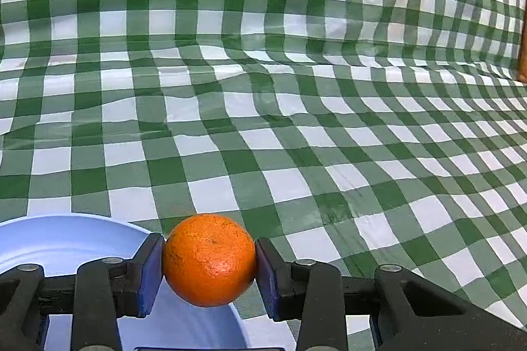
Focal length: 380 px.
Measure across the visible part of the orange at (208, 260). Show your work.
True size ≈ 3.4 cm
Edges: (208, 213), (208, 306)
Apparent size = 306 - 213 = 93 px
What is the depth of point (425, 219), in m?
0.287
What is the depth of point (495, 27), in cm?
59.2
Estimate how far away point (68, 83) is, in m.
0.377
